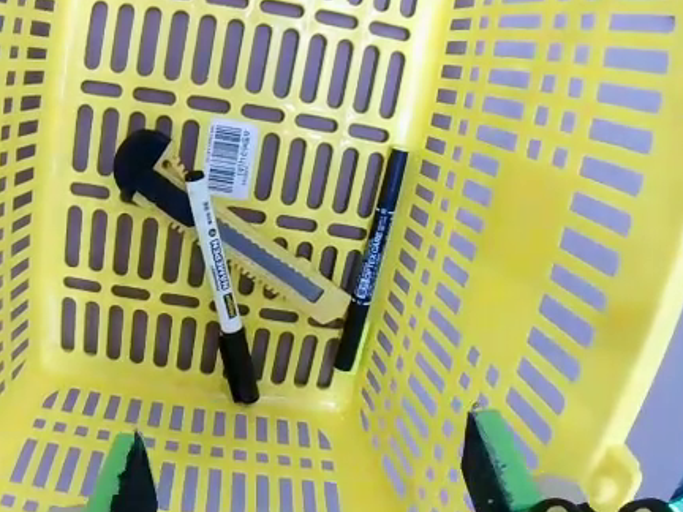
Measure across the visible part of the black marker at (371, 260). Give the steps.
True size ≈ 12.9 cm
Endpoints: (342, 370), (401, 150)
Apparent size = √((401 − 342)² + (370 − 150)²) = 228 px
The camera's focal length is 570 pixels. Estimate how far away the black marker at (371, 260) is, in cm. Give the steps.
Distance = focal length × true size / apparent size = 570 × 12.9 / 228 = 32.2 cm
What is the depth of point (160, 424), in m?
0.299
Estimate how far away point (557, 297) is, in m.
0.169
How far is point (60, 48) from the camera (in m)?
0.261
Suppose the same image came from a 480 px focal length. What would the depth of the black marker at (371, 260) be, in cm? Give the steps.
Distance = focal length × true size / apparent size = 480 × 12.9 / 228 = 27.2 cm
